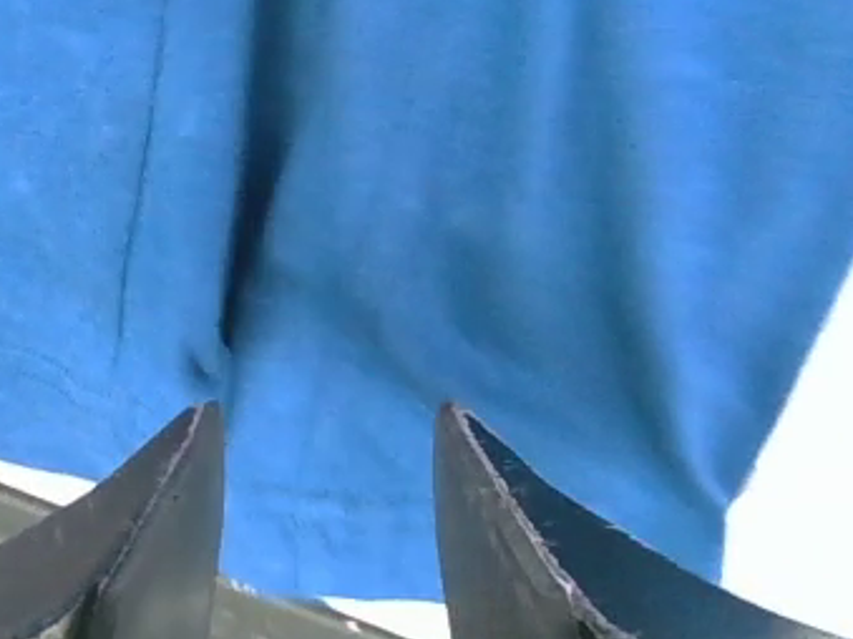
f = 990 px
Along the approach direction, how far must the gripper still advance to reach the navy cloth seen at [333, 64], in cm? I'd say 5.2 centimeters.
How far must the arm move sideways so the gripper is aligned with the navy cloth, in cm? I'd say 0.1 centimeters to the right.
